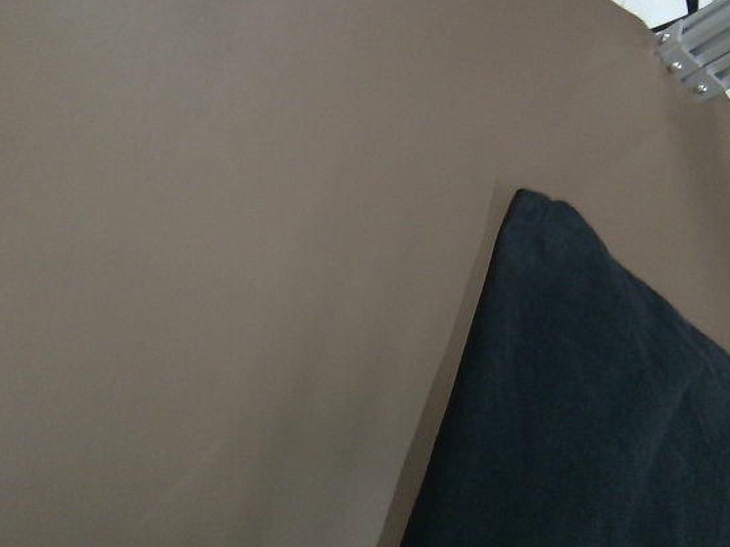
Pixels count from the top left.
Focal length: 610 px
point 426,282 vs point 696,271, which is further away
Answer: point 696,271
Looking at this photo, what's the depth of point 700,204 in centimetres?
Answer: 40.7 cm
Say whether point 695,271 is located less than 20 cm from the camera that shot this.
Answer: no
